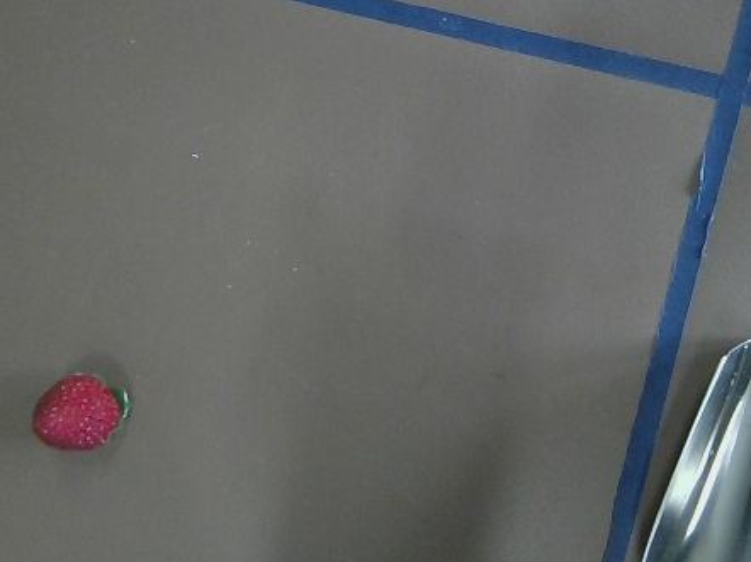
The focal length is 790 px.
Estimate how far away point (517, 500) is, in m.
0.320
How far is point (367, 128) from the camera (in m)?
0.334
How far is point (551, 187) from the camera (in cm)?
32.5
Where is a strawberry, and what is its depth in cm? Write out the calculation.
Location: (79, 413)
Endpoints: (42, 396), (112, 431)
Size in the image = sqrt((112 - 42)**2 + (431 - 396)**2) = 78 px
Actual size ~ 3.1 cm
Distance from the camera = focal length * actual size / size in the image = 790 * 3.1 / 78 = 31.4 cm
